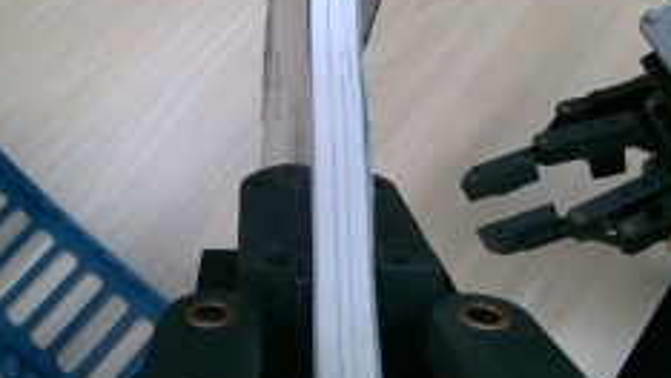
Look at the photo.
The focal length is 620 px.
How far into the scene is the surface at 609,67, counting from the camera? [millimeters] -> 503
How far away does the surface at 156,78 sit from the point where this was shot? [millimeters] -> 468
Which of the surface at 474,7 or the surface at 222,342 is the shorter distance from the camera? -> surface at 222,342
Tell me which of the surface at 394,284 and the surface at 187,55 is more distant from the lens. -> surface at 187,55
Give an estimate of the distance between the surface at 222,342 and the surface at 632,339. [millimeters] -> 422
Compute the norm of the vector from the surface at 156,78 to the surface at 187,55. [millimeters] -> 31
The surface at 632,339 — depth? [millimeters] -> 428
